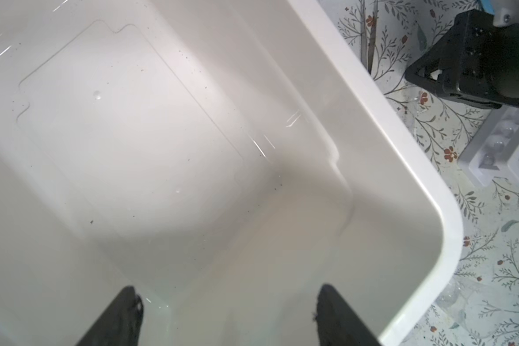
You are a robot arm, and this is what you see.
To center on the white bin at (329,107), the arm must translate right.
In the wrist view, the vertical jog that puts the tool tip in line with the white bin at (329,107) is 1 in up.
